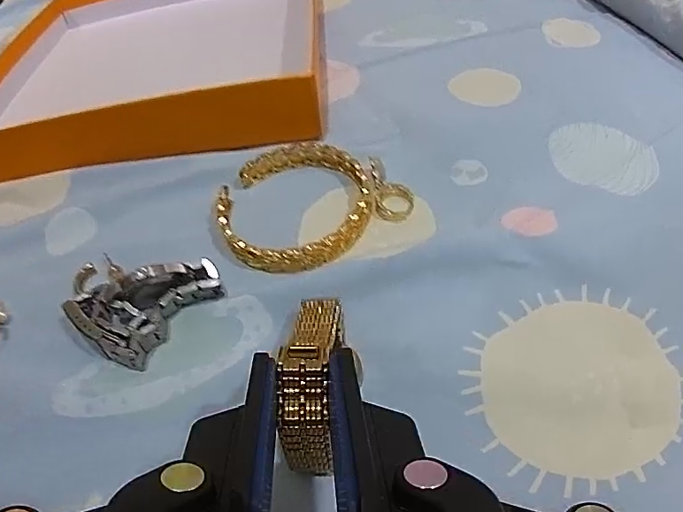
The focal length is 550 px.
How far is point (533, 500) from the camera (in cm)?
12.3
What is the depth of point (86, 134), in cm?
23.2
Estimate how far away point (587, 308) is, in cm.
15.8
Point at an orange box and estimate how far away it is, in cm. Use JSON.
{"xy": [200, 55], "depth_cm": 31.6}
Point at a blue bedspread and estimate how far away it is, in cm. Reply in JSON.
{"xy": [617, 302], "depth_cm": 15.8}
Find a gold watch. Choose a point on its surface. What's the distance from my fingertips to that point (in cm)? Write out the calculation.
Where the fingertips would meet: pixel (309, 389), depth ≈ 12.9 cm
Gold watch: pixel (303, 362), depth ≈ 12.1 cm
Forward = object depth - fingertip depth = 12.1 - 12.9 = -0.8 cm
Right of the fingertips ≈ -0.2 cm
Down from the fingertips ≈ -0.9 cm
Total distance = √(forward² + right² + down²) = √((-0.8)² + (-0.2)² + (-0.9)²) = 1.2 cm
